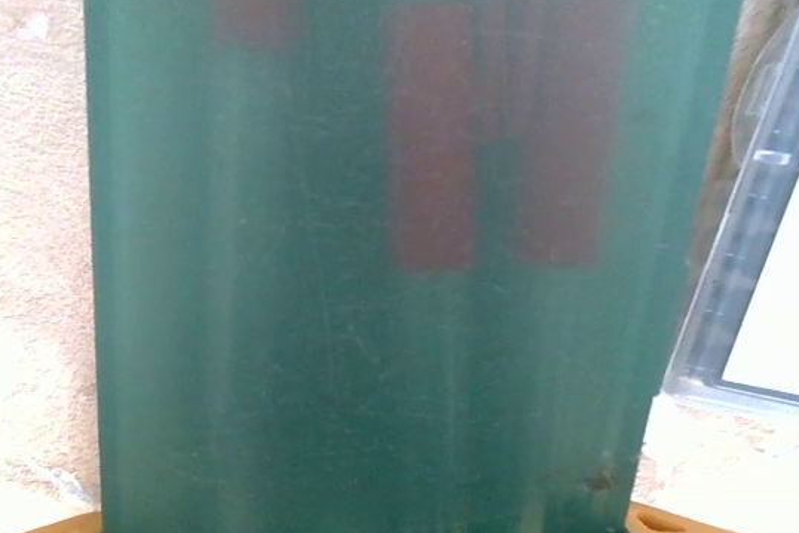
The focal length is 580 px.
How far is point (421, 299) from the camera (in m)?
0.065
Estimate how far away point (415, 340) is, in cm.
6.6
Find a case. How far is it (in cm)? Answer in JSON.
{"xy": [373, 339], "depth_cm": 6.6}
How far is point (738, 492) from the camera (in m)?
0.097
